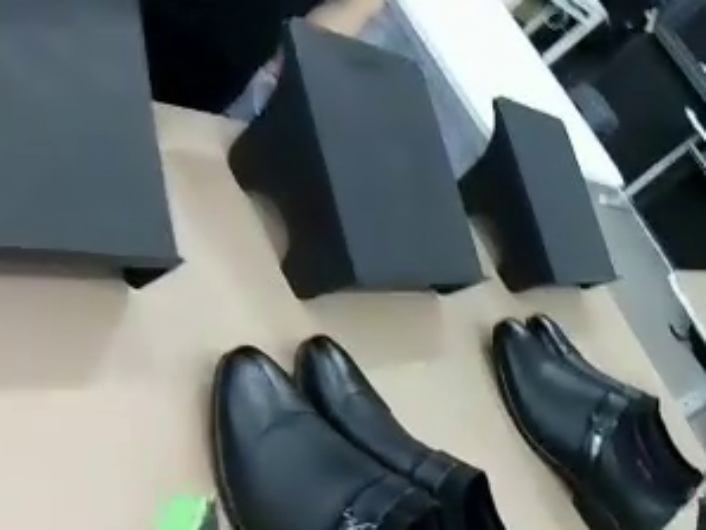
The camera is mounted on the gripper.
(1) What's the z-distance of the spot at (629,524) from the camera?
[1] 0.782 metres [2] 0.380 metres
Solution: [1]
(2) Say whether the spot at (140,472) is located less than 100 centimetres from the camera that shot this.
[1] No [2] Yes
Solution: [2]
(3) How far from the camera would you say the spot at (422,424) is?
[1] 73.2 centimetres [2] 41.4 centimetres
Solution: [1]
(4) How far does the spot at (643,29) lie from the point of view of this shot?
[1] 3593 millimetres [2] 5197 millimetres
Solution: [2]
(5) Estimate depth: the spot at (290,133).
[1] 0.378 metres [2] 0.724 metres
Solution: [2]
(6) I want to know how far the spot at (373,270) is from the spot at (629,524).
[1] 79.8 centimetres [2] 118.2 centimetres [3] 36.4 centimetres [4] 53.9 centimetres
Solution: [3]
